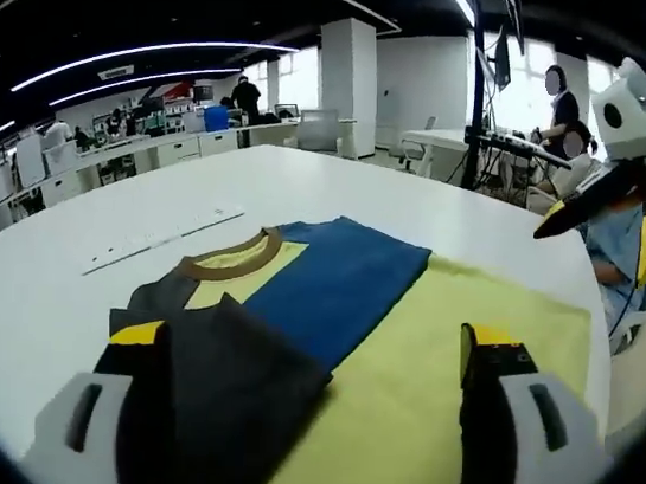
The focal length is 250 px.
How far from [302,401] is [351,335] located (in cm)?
6.9

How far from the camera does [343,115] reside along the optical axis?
4.027 m

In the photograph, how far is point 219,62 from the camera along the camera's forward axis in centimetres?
504.1

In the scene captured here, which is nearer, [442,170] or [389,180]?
[389,180]

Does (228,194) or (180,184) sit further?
(180,184)

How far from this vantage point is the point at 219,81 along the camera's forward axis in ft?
17.750

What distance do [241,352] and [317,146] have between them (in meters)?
2.733

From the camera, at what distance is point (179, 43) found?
9.846 feet

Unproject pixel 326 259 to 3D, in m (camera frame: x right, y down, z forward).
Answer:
(0.004, 0.020, 0.283)

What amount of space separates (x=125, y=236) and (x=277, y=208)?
275 millimetres

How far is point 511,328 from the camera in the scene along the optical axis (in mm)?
180

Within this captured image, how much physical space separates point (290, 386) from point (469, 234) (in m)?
0.336

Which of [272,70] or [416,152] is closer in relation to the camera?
[416,152]

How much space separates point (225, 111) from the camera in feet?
6.925

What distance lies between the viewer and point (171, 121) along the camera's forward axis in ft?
13.879

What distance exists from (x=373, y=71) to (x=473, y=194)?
4.542 meters

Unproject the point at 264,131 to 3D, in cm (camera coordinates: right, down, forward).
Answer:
(-77.7, -147.6, 307.4)

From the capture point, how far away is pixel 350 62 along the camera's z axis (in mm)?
3443

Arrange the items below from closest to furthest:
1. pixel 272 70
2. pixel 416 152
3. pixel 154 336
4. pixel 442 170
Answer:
1. pixel 154 336
2. pixel 442 170
3. pixel 416 152
4. pixel 272 70

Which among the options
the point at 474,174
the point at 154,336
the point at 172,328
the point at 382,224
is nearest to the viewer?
the point at 154,336

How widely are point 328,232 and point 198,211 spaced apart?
0.244m

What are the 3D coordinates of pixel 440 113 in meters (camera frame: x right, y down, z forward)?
(2.239, -2.360, 3.865)

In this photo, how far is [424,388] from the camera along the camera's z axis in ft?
0.479
